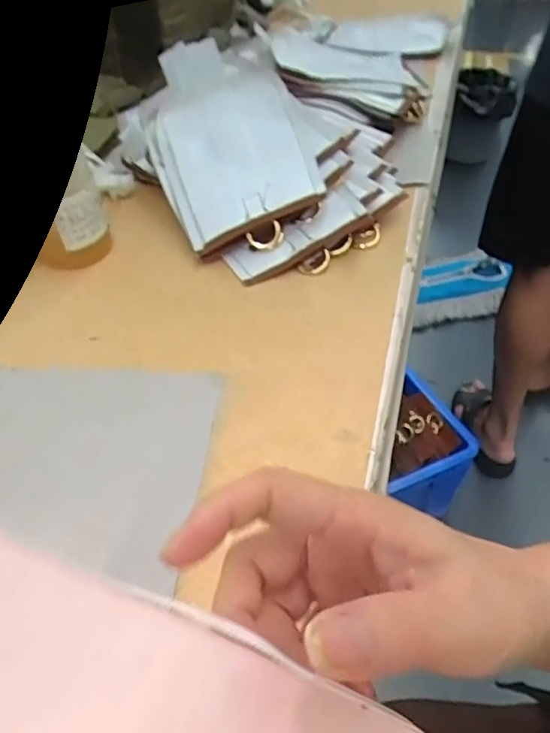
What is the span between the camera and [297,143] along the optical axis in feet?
1.675

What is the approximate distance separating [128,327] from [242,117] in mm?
225

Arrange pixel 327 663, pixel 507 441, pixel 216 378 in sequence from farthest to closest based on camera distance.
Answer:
pixel 507 441 → pixel 216 378 → pixel 327 663

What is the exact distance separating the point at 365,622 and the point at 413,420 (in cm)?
89.4

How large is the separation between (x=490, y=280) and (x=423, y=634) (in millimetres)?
1582

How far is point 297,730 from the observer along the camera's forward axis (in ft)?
0.534

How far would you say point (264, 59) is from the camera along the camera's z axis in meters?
0.657

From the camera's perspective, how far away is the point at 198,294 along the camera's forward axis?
47.5 cm

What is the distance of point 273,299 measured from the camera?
1.494 ft

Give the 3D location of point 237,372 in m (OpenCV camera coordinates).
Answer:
(-0.026, 0.004, 0.405)

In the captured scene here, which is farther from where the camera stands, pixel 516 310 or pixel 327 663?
pixel 516 310

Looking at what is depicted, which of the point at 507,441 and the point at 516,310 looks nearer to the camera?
the point at 516,310

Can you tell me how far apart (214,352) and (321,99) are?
361 millimetres

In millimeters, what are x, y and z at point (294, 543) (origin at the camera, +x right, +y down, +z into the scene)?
(7, 65, 215)

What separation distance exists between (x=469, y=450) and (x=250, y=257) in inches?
26.75

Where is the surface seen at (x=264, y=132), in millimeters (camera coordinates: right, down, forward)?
(-10, -208, 516)

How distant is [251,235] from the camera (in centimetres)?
48.8

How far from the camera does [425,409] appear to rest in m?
1.070

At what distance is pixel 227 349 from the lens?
421mm

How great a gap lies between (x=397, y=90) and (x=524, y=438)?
875 mm

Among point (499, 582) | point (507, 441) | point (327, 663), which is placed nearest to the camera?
point (327, 663)

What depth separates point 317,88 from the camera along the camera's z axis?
63.1cm

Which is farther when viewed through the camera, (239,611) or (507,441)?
(507,441)
